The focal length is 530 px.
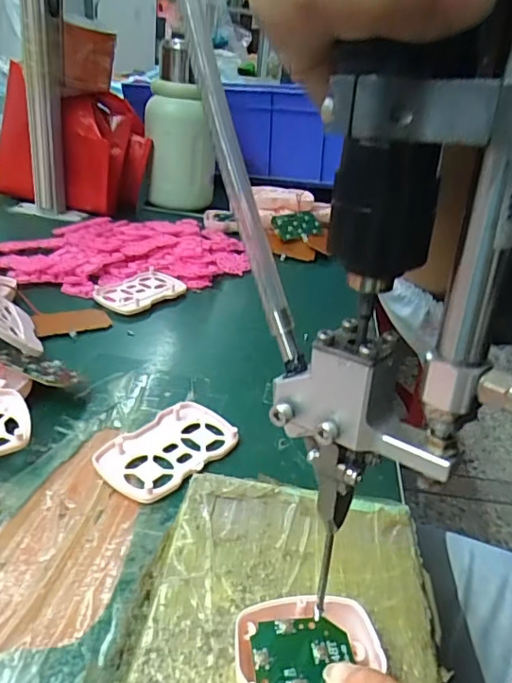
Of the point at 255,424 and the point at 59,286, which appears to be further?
the point at 59,286

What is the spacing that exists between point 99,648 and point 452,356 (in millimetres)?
198

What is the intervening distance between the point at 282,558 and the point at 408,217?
181mm

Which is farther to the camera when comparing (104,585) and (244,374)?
(244,374)

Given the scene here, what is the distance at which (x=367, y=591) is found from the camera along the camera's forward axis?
24.2cm

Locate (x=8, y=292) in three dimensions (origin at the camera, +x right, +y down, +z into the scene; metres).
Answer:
(-0.221, -0.043, 0.476)

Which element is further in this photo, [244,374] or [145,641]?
[244,374]

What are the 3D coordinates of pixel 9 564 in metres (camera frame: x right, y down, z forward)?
(-0.122, 0.110, 0.263)

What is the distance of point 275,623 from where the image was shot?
206 millimetres

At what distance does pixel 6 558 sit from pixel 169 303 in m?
0.298

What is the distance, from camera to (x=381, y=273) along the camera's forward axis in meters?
0.140

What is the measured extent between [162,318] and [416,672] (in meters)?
0.357

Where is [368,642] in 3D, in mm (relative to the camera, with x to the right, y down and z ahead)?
(44, 117, 207)

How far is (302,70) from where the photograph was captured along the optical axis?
5.40 inches

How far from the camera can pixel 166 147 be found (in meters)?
0.735

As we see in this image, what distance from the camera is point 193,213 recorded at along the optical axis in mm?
763

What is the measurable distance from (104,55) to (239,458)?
0.530m

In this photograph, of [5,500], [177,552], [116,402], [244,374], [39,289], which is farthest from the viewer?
[39,289]

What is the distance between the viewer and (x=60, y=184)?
0.686 metres

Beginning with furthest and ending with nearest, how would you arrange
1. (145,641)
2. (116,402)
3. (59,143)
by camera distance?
(59,143)
(116,402)
(145,641)

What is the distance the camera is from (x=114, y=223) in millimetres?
650

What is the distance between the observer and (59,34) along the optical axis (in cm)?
58.5

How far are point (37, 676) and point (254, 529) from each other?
11.0 cm
